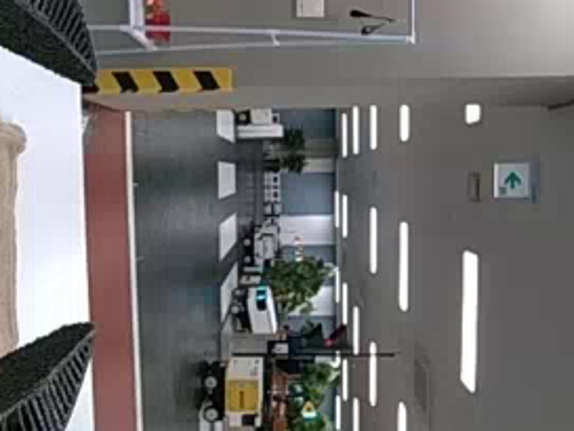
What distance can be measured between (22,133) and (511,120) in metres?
3.557

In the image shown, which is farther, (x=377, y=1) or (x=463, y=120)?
(x=463, y=120)

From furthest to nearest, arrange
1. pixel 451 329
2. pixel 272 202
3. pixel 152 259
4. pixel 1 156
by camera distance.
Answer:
pixel 272 202
pixel 451 329
pixel 152 259
pixel 1 156

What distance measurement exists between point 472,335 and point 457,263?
0.733 meters

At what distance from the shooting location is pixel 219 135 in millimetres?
6904

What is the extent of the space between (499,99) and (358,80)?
1.012 m

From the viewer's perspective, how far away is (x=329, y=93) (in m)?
2.350

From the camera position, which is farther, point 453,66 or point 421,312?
point 421,312

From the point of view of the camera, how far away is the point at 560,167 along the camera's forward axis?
276.1cm

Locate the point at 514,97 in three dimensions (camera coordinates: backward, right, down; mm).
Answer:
(-2521, 1264, -656)

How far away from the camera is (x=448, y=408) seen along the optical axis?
4.846 meters

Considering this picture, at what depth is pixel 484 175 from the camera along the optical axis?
3.843 m

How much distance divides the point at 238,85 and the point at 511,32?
4.107 ft

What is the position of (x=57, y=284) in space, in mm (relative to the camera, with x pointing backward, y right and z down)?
(-505, -256, 78)

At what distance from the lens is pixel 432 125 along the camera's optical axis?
5.220m

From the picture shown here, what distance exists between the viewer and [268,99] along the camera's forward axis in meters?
2.511

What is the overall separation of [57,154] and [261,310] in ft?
23.774

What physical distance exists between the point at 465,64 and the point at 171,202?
9.555ft

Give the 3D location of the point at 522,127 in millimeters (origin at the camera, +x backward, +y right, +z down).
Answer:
(-3195, 1656, -622)

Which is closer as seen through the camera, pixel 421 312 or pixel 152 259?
pixel 152 259

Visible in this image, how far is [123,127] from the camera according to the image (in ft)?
9.681

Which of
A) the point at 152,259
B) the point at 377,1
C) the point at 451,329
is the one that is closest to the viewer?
the point at 377,1

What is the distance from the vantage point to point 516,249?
10.940 ft
